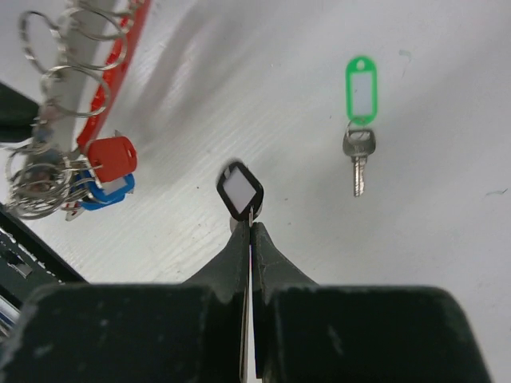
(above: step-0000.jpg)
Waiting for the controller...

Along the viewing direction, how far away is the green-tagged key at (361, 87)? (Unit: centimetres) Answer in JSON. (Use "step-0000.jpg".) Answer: {"result_cm": 22.7}
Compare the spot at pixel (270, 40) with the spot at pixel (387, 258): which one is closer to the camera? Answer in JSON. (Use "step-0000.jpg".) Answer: {"result": "spot at pixel (270, 40)"}
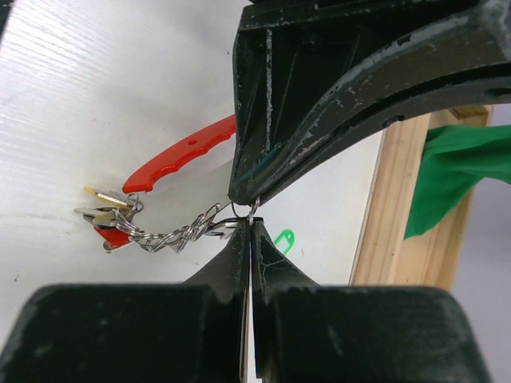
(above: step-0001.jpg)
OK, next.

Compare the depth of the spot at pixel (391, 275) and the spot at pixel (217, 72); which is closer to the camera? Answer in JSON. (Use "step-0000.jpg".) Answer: {"result": "spot at pixel (217, 72)"}
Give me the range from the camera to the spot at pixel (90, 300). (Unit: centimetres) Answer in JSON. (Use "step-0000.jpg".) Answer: {"result_cm": 3.3}
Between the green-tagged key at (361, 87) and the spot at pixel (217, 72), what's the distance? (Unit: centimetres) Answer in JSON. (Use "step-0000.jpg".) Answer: {"result_cm": 10.5}
